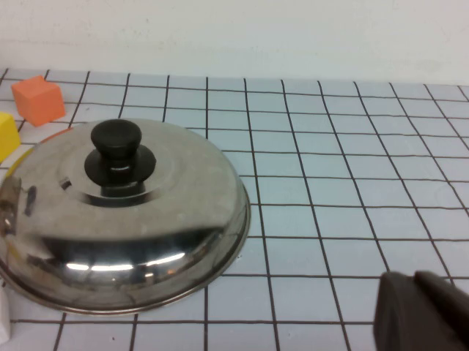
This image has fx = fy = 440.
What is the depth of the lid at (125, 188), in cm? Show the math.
True size ≈ 14.6 cm
Opposite edges: (125, 119), (125, 312)
Size in pixels = 312 - 119 = 193 px
Depth = focal length * true size / size in pixels = 440 * 14.6 / 193 = 33.3 cm
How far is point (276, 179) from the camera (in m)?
0.439
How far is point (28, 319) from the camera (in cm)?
29.9
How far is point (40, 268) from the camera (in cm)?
29.9
